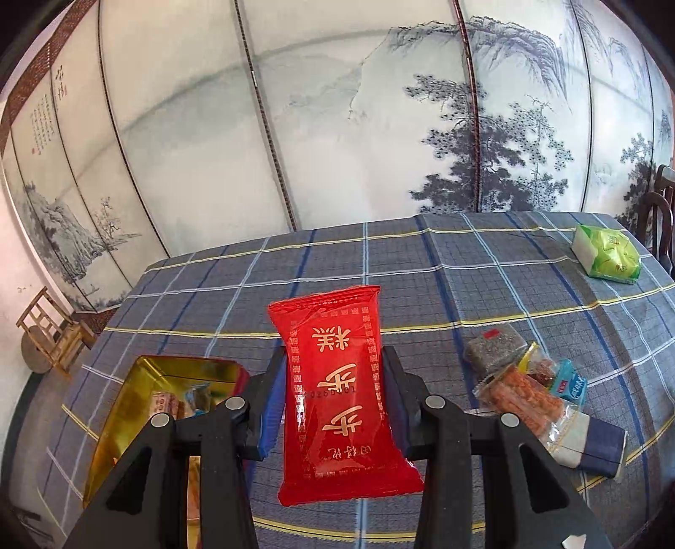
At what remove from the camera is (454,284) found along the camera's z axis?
0.329 m

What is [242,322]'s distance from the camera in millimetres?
352

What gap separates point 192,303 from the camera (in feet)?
1.357

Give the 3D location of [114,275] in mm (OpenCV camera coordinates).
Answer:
(-1138, -62, 971)

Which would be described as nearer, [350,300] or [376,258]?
[350,300]

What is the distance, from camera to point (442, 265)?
0.359 metres

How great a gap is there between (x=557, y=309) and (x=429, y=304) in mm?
187

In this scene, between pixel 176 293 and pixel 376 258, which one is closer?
pixel 376 258

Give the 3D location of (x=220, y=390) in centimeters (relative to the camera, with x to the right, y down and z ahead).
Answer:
(-13.2, 11.8, 26.0)

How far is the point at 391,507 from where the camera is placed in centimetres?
14.8

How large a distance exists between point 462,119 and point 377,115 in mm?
201

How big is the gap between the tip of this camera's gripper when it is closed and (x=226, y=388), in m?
0.198

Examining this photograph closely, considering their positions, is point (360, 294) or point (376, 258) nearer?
point (360, 294)

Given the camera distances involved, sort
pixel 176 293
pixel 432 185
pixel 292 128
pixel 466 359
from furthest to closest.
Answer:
1. pixel 432 185
2. pixel 292 128
3. pixel 176 293
4. pixel 466 359

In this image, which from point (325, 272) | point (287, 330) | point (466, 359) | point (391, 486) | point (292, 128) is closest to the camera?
point (391, 486)

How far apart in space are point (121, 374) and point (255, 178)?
0.548 meters

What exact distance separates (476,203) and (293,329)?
659 mm

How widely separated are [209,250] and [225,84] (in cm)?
42.4

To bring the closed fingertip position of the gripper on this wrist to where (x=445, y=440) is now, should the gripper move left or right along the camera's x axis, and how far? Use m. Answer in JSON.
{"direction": "right", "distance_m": 0.030}

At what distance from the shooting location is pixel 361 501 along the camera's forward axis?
0.157m

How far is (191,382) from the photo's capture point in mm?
275

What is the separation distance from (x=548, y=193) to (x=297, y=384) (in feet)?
2.819

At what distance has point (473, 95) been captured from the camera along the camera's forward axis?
415 millimetres

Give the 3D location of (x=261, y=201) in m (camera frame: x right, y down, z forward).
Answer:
(-0.201, -0.230, 0.655)

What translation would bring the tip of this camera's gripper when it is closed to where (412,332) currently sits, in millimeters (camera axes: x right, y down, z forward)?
(87, 17, 155)

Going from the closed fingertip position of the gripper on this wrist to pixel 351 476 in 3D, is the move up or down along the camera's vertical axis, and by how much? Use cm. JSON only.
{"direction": "down", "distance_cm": 4.0}

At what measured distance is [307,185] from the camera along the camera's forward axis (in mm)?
620
